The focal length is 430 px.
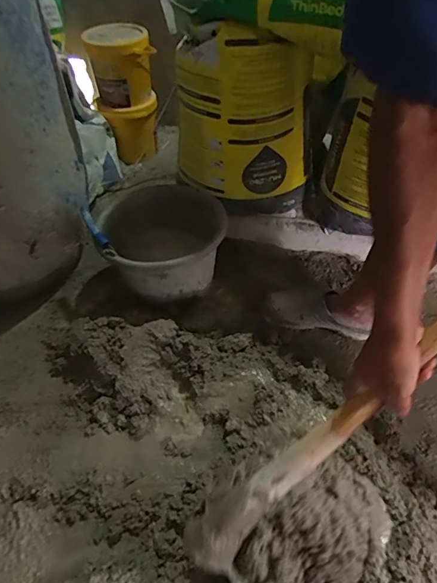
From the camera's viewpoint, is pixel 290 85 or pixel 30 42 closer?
pixel 30 42

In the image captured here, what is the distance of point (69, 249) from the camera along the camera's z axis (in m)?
1.01

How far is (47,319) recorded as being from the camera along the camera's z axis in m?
0.99

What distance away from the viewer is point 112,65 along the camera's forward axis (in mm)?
1225

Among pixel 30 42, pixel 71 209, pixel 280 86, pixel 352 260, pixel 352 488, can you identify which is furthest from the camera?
pixel 352 260

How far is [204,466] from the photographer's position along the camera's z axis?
2.479ft

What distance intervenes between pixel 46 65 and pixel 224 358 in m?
0.65

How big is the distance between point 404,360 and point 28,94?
2.442 ft

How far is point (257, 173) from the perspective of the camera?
947mm

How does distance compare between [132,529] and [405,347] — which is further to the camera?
[132,529]

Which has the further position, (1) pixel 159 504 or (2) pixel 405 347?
(1) pixel 159 504

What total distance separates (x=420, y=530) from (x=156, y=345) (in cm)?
53.7

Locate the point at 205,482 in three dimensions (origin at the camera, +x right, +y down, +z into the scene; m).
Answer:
(-0.021, 0.309, 0.700)

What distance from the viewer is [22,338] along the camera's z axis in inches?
37.76

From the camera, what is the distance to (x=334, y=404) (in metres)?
0.76

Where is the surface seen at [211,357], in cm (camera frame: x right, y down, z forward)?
(-1.2, 12.9, 84.0)

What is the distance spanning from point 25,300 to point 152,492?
0.55 metres

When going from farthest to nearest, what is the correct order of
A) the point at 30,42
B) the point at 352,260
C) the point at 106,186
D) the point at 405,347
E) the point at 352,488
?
the point at 106,186 > the point at 352,260 > the point at 30,42 > the point at 352,488 > the point at 405,347

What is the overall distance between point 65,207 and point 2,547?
0.63 meters

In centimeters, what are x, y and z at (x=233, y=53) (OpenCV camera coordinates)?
(2.8, -42.9, 77.2)

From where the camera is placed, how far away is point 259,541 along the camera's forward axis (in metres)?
0.57

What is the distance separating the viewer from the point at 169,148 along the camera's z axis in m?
1.54

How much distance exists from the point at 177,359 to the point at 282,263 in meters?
0.43
